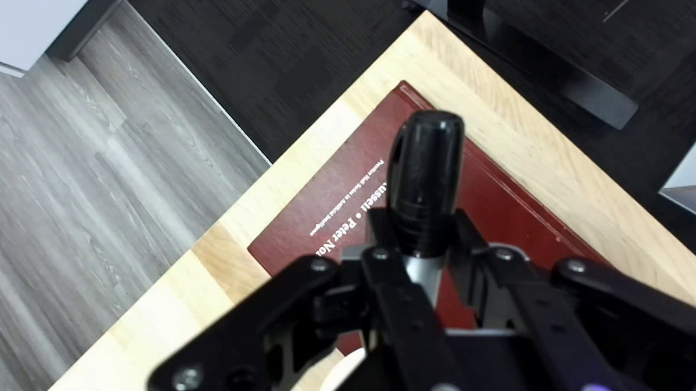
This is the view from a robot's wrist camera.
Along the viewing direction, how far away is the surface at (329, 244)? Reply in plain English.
0.36 m.
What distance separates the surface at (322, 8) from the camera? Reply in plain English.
Maybe 1.32 m.
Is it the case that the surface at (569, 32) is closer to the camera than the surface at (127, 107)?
yep
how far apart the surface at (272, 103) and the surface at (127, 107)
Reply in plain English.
0.53 m
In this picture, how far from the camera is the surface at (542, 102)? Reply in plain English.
1.20 m, roughly.
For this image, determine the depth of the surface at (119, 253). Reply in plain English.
I'd say 1.46 m.
